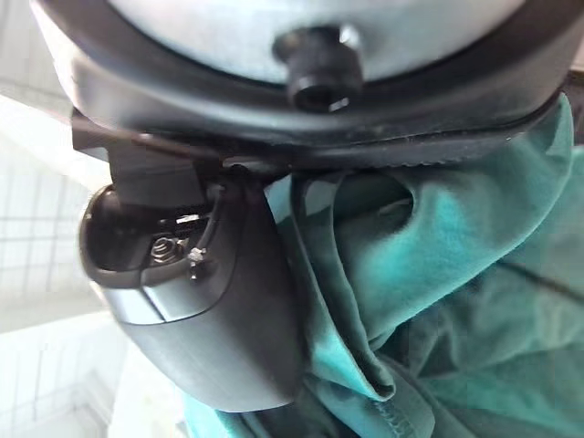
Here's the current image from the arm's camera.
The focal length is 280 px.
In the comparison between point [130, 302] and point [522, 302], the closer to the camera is point [130, 302].
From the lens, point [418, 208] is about 0.083 meters away.
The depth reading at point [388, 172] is 0.083 meters.
